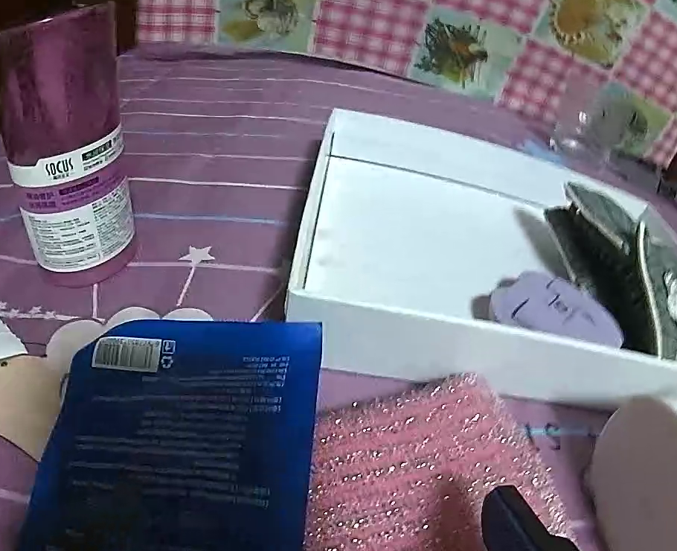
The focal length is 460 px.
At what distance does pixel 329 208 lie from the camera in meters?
0.273

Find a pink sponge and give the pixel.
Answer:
(406, 491)

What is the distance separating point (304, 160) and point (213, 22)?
33.4cm

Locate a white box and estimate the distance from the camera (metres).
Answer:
(384, 320), 0.163 metres

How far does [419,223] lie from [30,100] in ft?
0.726

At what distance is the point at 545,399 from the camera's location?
0.186m

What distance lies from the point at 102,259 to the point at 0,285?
6.4 centimetres

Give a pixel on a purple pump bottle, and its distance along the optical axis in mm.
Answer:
(64, 149), 158 mm

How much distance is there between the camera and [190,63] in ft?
1.644

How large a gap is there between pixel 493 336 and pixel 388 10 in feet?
1.559

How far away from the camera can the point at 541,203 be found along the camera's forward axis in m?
0.333

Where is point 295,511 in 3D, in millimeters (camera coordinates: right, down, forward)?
(-12, 65, 114)

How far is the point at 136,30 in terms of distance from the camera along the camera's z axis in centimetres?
51.6

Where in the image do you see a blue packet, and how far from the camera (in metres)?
[177, 484], 0.120 metres

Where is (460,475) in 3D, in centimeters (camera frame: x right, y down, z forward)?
(4.0, 6.3, 13.3)

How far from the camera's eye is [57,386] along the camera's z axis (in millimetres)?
154

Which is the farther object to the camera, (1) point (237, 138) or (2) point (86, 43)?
(1) point (237, 138)

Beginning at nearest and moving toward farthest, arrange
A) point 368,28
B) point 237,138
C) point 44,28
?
point 44,28 < point 237,138 < point 368,28

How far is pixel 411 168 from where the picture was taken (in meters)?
0.329

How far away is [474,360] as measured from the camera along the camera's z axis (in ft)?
0.567

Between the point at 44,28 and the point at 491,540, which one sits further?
the point at 44,28
